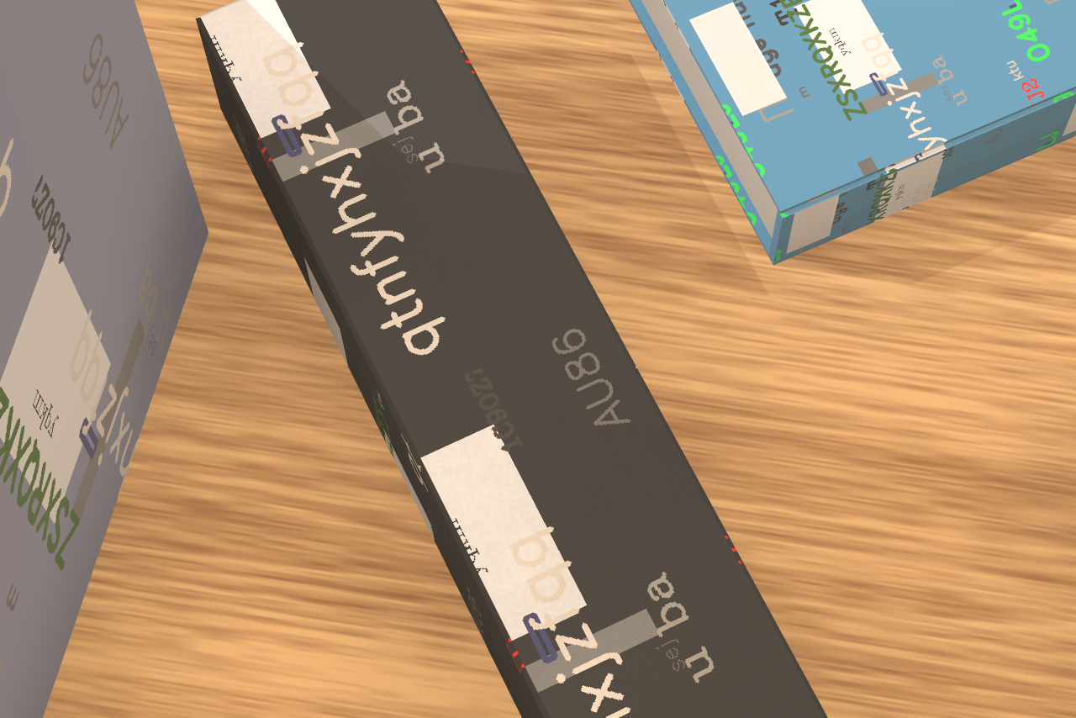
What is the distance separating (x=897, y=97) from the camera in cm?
43.8

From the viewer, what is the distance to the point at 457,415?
399 millimetres

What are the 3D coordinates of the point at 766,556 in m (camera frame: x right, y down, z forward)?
(0.041, 0.036, 0.427)

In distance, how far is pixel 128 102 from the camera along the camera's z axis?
1.253ft

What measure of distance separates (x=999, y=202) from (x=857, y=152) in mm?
37

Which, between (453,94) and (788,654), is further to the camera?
(453,94)

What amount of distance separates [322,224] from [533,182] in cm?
3.8

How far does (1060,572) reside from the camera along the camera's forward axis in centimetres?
42.5

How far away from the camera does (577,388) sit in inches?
15.76

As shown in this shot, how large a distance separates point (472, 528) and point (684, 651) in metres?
0.040

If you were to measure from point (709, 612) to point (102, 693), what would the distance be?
11.1 centimetres

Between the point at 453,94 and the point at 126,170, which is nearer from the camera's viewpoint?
the point at 126,170

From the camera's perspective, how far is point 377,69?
42.4cm

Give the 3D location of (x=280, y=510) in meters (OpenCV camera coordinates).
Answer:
(-0.047, 0.028, 0.431)

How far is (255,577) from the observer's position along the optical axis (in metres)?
0.426

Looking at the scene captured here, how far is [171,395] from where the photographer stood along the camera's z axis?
17.31 inches

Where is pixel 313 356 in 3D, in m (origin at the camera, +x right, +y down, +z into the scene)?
(-0.042, -0.001, 0.442)

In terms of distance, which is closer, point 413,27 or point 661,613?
point 661,613

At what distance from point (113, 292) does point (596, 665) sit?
0.102 meters

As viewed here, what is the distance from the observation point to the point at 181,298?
442 mm

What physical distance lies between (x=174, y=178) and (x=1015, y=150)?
0.159 m
